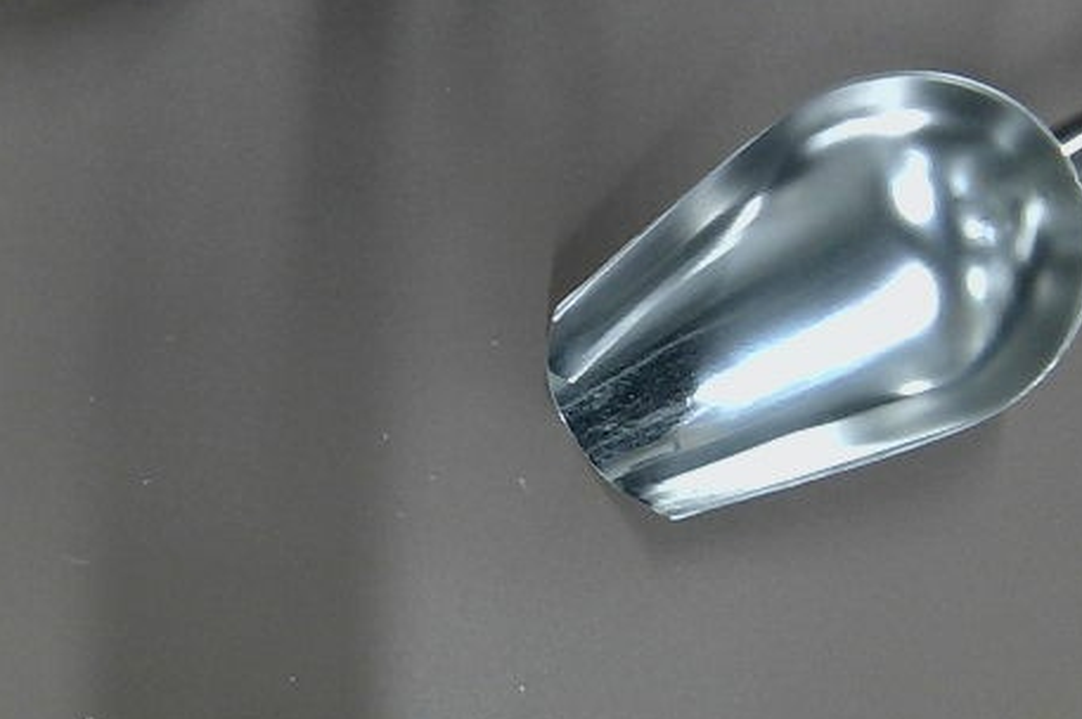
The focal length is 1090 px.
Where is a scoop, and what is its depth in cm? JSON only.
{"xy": [825, 296], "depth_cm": 30.5}
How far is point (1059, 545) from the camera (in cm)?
32.4
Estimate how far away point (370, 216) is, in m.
0.328
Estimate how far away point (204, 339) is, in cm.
33.1
